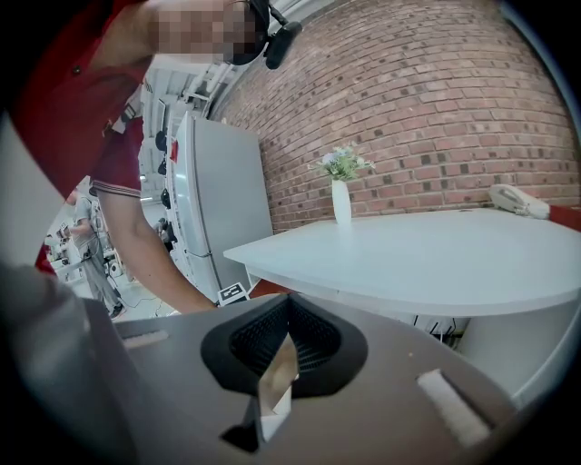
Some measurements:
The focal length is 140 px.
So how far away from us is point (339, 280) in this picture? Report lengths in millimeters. ~195 millimeters
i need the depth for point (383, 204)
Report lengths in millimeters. ~591 millimeters
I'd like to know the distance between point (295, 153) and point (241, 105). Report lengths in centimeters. ~100.6 centimeters
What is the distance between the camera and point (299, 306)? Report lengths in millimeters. ~93 millimeters
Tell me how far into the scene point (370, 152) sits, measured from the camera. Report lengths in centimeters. ~57.2 centimeters
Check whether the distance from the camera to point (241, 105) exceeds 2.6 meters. No
